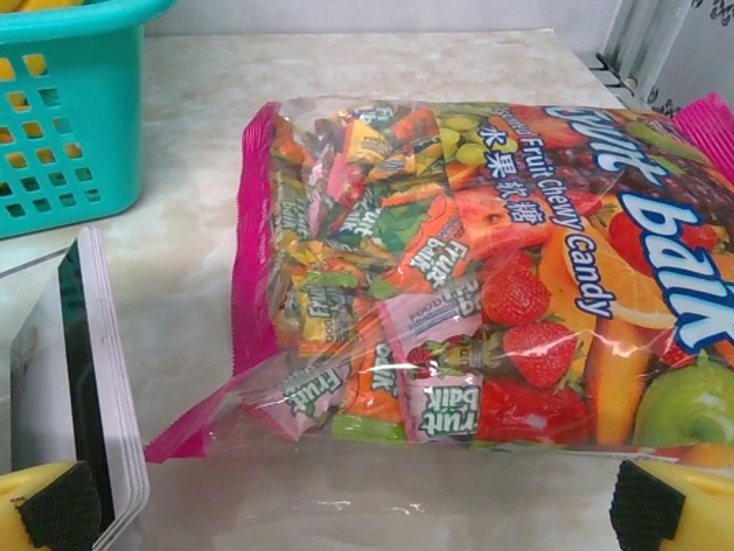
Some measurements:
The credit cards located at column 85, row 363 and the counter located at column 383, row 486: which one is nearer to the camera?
The credit cards.
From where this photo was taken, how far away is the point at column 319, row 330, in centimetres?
18.4 centimetres.
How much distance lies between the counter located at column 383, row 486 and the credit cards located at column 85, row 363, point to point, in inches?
4.0 inches.
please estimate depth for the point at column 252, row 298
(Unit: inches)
8.0 inches.
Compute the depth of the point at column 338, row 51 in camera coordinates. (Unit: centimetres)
41.1 centimetres.
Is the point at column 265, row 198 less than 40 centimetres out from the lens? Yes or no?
Yes.
